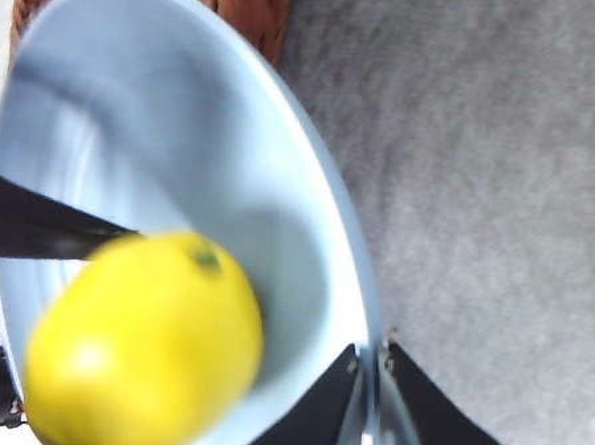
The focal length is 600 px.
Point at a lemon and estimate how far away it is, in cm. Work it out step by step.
Location: (145, 351)
Edge pixels: (65, 290), (220, 416)
Apparent size = sqrt((220 - 65)^2 + (416 - 290)^2) = 200 px
Physical size ≈ 5.7 cm
Distance = focal length * physical size / apparent size = 600 * 5.7 / 200 = 17.1 cm
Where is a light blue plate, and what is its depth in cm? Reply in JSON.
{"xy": [145, 118], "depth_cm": 19.8}
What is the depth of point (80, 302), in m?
0.164
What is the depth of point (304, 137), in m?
0.123
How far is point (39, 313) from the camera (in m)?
0.235
